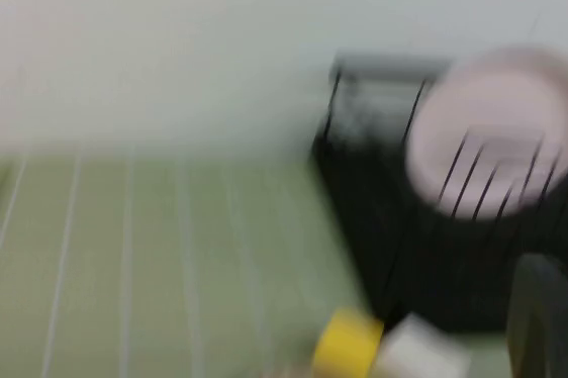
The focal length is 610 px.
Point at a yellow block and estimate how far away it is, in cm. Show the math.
Location: (347, 348)
Edge pixels: (322, 335), (374, 356)
Span in the image = √((374 - 322)² + (356 - 335)²) = 56 px
Actual span ≈ 4.0 cm
Depth = focal length · actual span / span in the image = 610 · 4.0 / 56 = 43.6 cm
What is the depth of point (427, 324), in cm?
50.5
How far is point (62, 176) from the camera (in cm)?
62.4
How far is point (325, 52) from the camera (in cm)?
67.8
